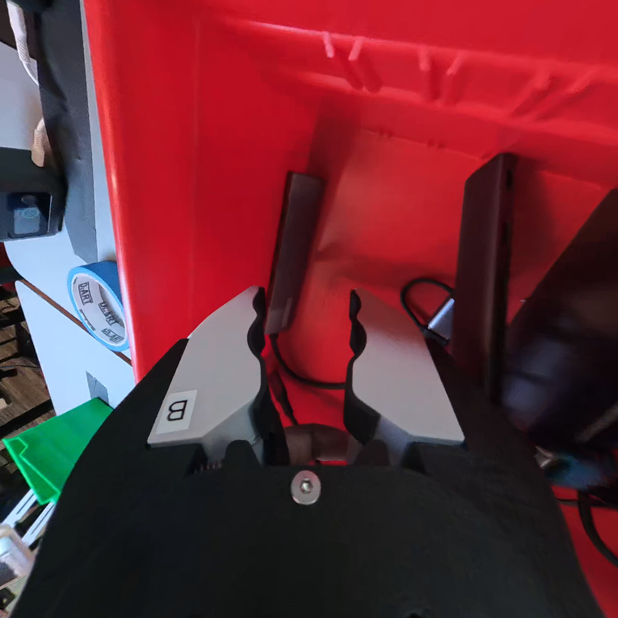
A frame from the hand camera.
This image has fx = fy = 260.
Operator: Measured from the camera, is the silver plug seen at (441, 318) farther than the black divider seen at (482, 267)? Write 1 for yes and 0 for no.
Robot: 1
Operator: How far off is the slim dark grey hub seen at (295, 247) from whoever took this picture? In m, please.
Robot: Depth: 0.157 m.
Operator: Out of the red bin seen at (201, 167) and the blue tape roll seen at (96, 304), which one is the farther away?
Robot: The blue tape roll is farther.
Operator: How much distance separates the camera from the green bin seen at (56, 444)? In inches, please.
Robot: Around 13.6 in.
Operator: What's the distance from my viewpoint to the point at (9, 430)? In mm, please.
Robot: Around 2030 mm.
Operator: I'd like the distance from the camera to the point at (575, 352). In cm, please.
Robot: Depth: 8.2 cm.
